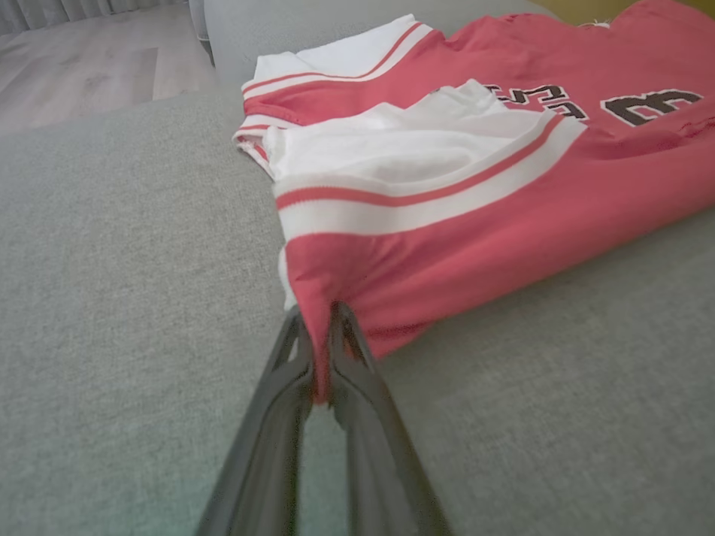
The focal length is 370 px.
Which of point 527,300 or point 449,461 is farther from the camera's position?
point 527,300

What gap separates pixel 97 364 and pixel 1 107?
1.957 metres

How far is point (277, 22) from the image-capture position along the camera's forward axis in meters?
0.569

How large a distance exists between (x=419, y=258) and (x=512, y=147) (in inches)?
2.59

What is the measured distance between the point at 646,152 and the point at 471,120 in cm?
9.4

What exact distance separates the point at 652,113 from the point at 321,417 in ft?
0.830

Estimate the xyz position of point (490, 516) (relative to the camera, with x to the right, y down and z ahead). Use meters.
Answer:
(0.035, 0.066, 0.096)

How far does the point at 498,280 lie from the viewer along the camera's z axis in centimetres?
12.3

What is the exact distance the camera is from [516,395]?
118 millimetres

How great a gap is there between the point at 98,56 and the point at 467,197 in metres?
2.397

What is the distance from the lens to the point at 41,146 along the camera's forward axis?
0.244 metres

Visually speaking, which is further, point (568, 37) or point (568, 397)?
point (568, 37)

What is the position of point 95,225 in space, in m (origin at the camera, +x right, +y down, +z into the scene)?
(-0.129, -0.021, 0.168)

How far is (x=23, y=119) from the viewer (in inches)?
48.54

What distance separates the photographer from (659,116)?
21.5 centimetres

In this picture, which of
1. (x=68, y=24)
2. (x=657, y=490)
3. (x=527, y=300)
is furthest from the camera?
(x=68, y=24)

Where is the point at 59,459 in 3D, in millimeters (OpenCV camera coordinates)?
(-90, 58, 97)

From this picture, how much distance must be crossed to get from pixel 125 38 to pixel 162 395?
2651 mm

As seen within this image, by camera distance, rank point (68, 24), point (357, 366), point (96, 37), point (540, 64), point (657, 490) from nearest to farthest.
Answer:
point (357, 366), point (657, 490), point (540, 64), point (96, 37), point (68, 24)

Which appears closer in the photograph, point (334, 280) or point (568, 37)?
point (334, 280)

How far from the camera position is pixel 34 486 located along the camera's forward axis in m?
0.092

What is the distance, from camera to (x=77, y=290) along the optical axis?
0.140 m

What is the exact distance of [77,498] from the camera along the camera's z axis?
0.299 ft
